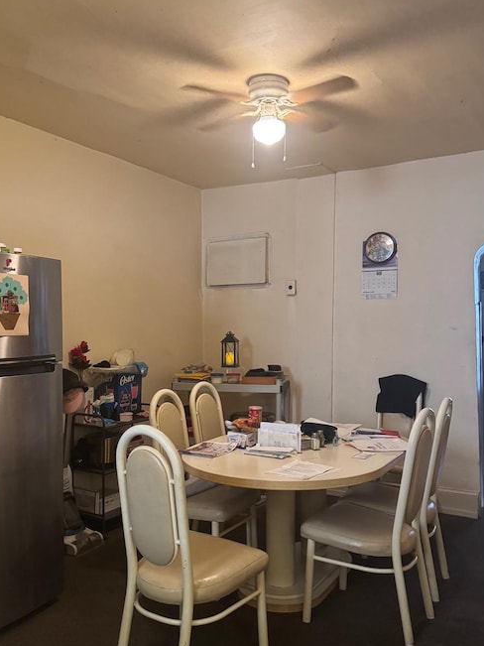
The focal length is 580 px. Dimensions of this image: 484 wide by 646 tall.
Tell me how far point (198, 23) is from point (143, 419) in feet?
7.66

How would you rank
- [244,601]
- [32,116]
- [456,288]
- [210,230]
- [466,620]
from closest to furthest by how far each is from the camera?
[244,601] → [466,620] → [32,116] → [456,288] → [210,230]

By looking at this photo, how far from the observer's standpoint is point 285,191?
15.4 ft

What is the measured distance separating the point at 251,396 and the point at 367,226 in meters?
1.66

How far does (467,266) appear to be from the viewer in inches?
157

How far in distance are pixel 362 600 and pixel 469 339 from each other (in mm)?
1977

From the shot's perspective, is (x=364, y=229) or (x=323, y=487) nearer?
(x=323, y=487)

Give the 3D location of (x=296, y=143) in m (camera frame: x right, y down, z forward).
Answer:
(0.35, -1.15, 3.75)

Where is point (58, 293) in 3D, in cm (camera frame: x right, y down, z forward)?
(-88, -14, 276)

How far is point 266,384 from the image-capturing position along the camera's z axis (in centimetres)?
436

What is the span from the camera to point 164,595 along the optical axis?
193 centimetres

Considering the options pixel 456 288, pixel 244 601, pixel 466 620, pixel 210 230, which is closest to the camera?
pixel 244 601

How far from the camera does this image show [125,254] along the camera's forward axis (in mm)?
4132

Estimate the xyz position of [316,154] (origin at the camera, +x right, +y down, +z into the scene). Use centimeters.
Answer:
(51, -115, 399)

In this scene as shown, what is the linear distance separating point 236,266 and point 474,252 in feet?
6.05

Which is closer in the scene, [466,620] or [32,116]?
[466,620]

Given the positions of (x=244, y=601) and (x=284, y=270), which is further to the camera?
(x=284, y=270)

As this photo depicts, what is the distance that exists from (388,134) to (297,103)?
791mm

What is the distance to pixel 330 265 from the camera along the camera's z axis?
450cm

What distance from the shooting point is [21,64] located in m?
2.56

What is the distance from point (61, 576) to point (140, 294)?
210 cm

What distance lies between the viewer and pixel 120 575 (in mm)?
2975

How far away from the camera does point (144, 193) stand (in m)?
4.33
